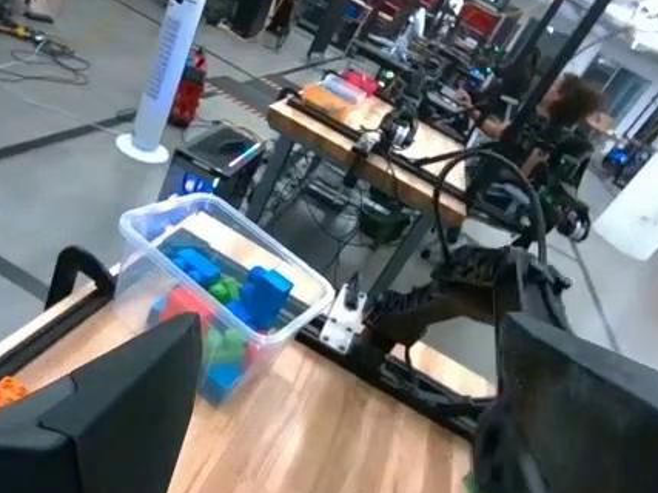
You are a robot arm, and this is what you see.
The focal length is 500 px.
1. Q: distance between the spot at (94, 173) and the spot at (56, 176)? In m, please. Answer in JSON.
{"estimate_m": 0.20}
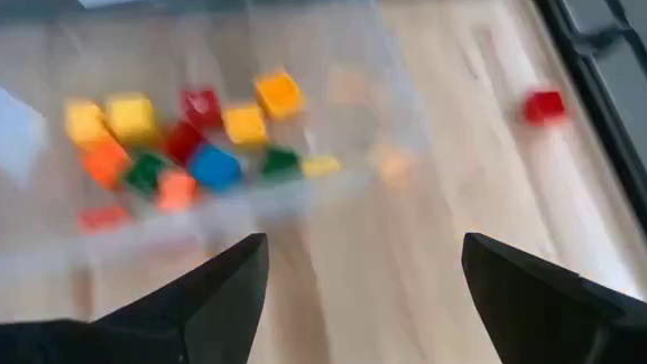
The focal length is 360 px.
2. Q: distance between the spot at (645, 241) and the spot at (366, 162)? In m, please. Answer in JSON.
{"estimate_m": 0.28}
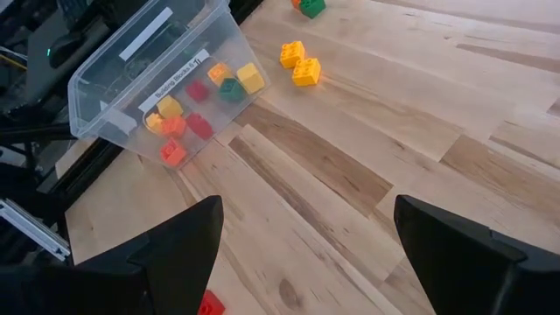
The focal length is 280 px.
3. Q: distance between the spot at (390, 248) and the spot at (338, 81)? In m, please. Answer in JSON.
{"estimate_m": 0.23}
